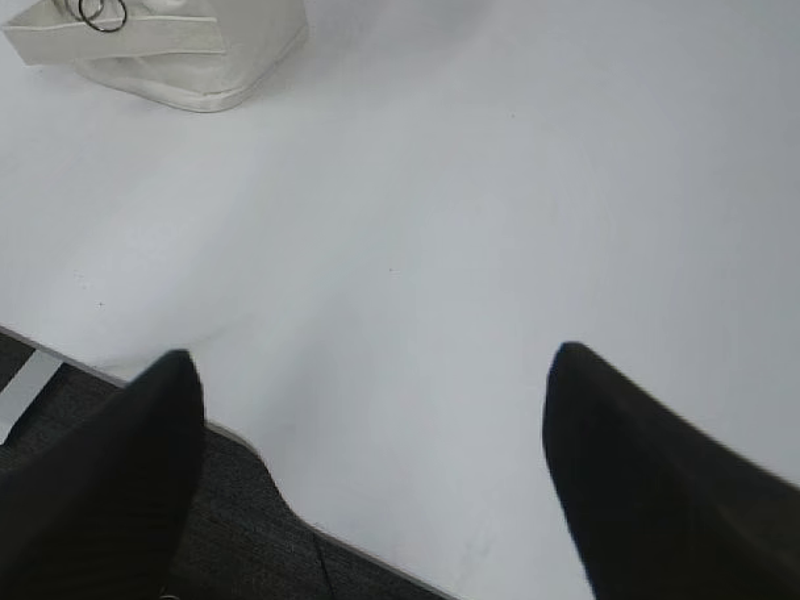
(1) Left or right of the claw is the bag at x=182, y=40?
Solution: left
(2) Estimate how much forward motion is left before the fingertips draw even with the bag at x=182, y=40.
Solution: Roughly 372 millimeters.
